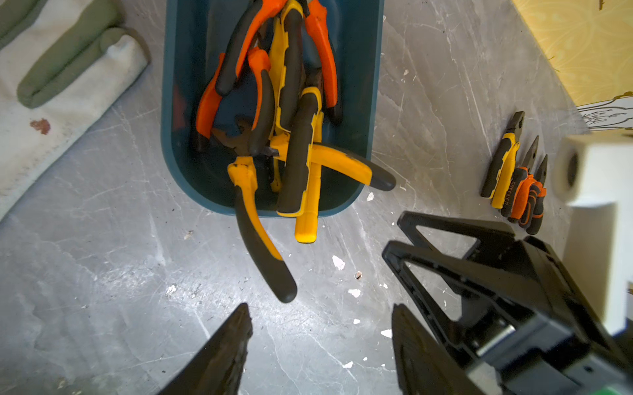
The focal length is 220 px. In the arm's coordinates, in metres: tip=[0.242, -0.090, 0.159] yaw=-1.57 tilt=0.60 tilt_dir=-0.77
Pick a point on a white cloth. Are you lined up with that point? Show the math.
White cloth: at (104, 74)
Going straight down, the gripper lands at: (297, 289)
Offset right in the picture ~ -0.113 m
Offset up in the picture ~ 0.130 m
Picture right, in the arm's axes = (cos(yaw), sin(yaw)) = (cos(-1.57), sin(-1.57)) = (0.001, -1.000)
Picture up, in the arm's axes = (-sin(yaw), cos(yaw)) = (1.000, 0.001)
Move = offset right * picture right + offset up * picture up = -0.113 * (0.001, -1.000) + 0.130 * (1.000, 0.001) = (0.130, 0.113) m
New position = tip + move = (0.242, -0.090) + (0.130, 0.113) = (0.372, 0.023) m
Length of the move = sqrt(0.130**2 + 0.113**2) = 0.172 m
Lined up (within 0.02 m)? 0.172 >= 0.02, so no
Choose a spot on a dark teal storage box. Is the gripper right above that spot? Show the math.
Dark teal storage box: at (201, 21)
Going straight down, the gripper lands at: (297, 289)
Offset right in the picture ~ -0.046 m
Offset up in the picture ~ 0.184 m
Picture right, in the arm's axes = (cos(yaw), sin(yaw)) = (cos(-1.57), sin(-1.57)) = (0.001, -1.000)
Picture up, in the arm's axes = (-sin(yaw), cos(yaw)) = (1.000, 0.001)
Move = offset right * picture right + offset up * picture up = -0.046 * (0.001, -1.000) + 0.184 * (1.000, 0.001) = (0.184, 0.046) m
New position = tip + move = (0.242, -0.090) + (0.184, 0.046) = (0.426, -0.044) m
Length of the move = sqrt(0.184**2 + 0.046**2) = 0.190 m
Lined up (within 0.02 m)? 0.190 >= 0.02, so no
